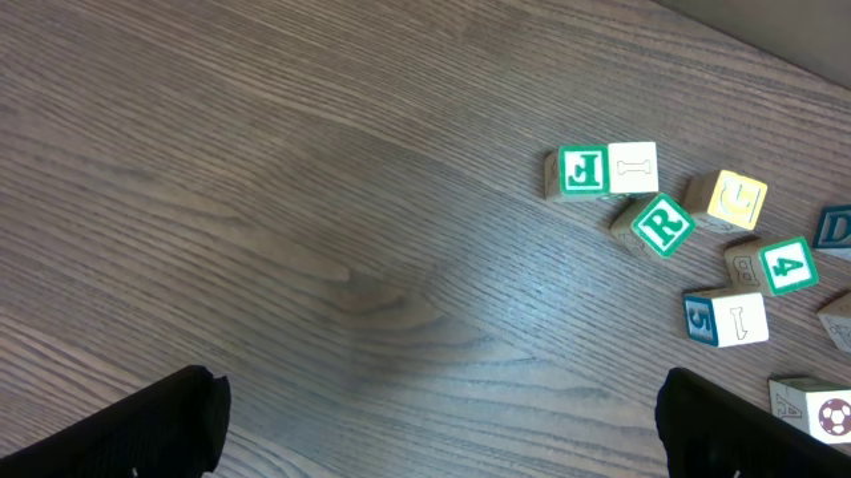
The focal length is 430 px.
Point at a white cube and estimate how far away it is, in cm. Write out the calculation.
Pixel: (725, 311)
Endpoints: (722, 290), (729, 345)
Apparent size = sqrt((729 - 722)**2 + (345 - 290)**2) = 55 px
Actual size ~ 3.3 cm
Depth = focal length * actual size / apparent size = 430 * 3.3 / 55 = 25.8 cm
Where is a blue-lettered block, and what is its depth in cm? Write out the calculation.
Pixel: (831, 240)
Endpoints: (831, 207), (831, 254)
Apparent size = 254 - 207 = 47 px
Actual size ~ 3.2 cm
Depth = focal length * actual size / apparent size = 430 * 3.2 / 47 = 29.3 cm
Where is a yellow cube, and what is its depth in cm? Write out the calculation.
Pixel: (725, 197)
Endpoints: (713, 229), (733, 173)
Apparent size = sqrt((733 - 713)**2 + (229 - 173)**2) = 59 px
Actual size ~ 3.6 cm
Depth = focal length * actual size / apparent size = 430 * 3.6 / 59 = 26.2 cm
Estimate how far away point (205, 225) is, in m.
0.283
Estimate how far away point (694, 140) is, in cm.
29.1
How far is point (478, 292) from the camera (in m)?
0.284
